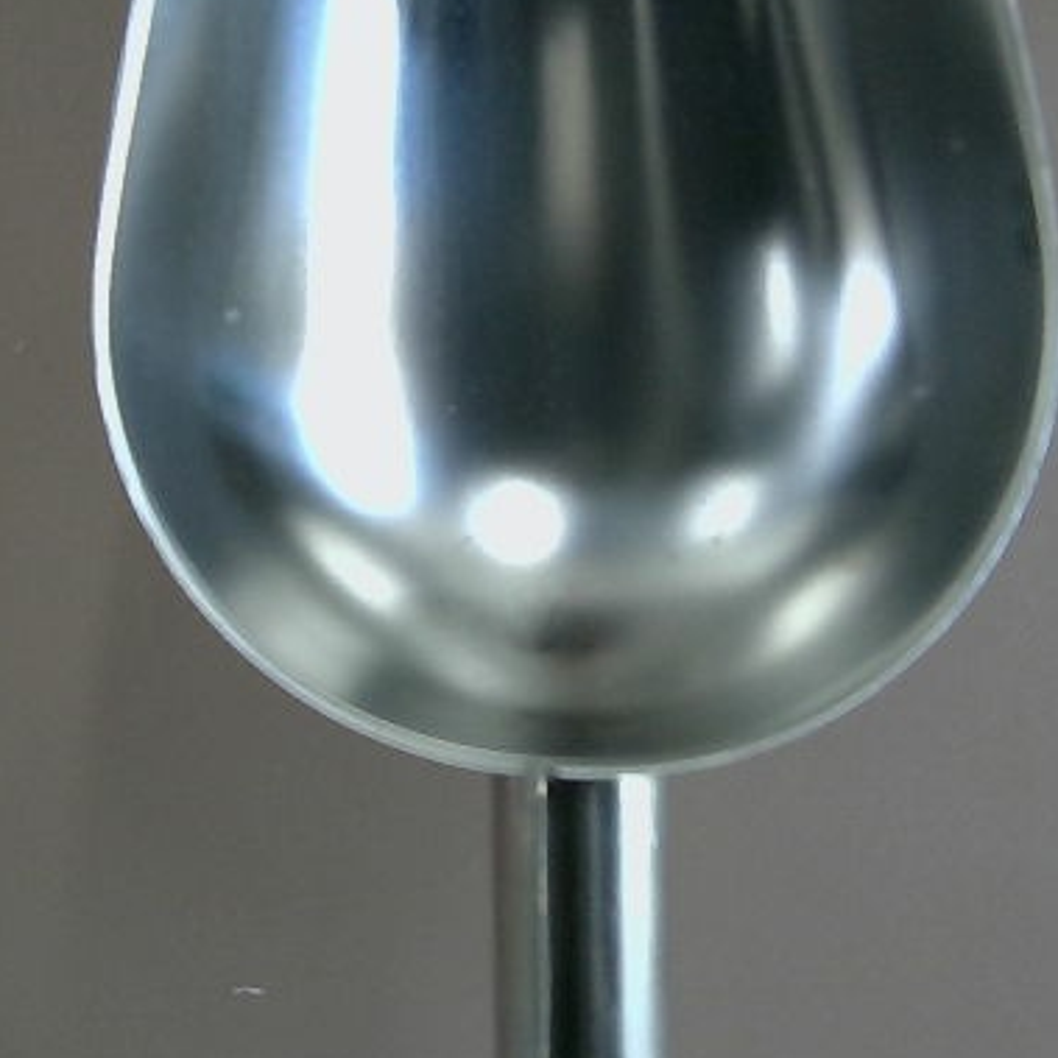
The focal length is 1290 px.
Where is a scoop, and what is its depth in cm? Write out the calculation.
Pixel: (582, 288)
Opposite edges: (140, 513), (1017, 513)
Apparent size = 1017 - 140 = 877 px
True size ≈ 8.4 cm
Depth = focal length · true size / apparent size = 1290 · 8.4 / 877 = 12.4 cm
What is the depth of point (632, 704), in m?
0.117
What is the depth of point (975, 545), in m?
0.122
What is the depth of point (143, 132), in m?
0.124
